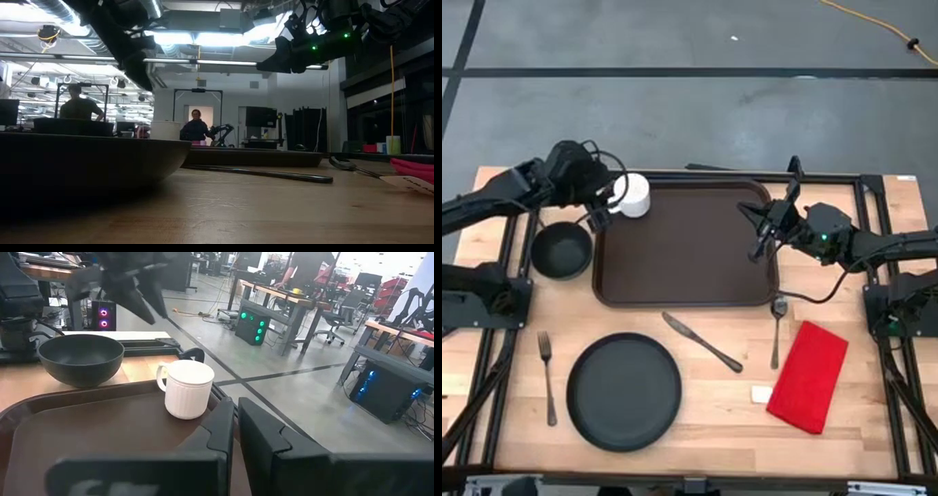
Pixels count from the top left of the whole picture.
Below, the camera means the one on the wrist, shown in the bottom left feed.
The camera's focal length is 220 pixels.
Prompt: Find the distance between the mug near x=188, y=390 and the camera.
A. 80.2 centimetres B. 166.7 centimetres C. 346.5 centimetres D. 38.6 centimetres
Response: D

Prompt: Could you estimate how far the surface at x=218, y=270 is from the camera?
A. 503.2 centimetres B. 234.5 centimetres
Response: A

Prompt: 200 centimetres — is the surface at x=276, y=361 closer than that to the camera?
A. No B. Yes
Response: A

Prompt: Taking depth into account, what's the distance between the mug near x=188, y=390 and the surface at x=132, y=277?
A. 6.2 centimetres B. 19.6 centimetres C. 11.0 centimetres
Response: B

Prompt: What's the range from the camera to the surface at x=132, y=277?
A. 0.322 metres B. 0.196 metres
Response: A

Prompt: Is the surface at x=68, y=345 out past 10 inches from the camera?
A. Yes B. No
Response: A

